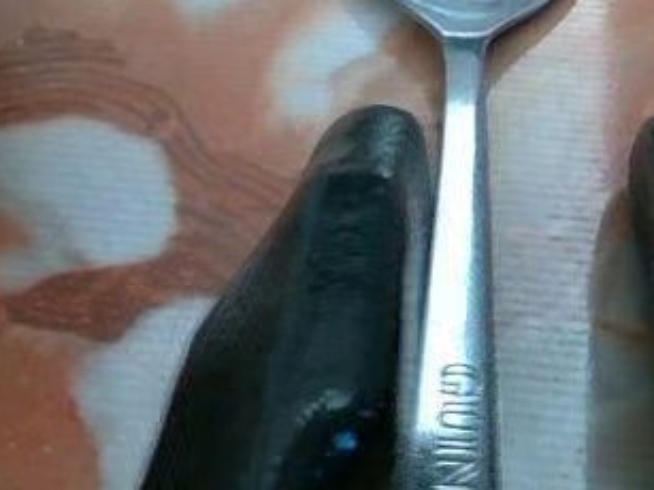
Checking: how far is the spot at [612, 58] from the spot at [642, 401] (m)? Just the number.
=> 0.05
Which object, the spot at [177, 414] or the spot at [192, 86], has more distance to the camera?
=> spot at [192, 86]
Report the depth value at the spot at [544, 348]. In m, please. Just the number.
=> 0.09
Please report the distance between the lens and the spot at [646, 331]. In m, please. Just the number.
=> 0.09
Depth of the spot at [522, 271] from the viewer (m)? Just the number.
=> 0.10
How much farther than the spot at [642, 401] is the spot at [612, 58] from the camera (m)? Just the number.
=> 0.02
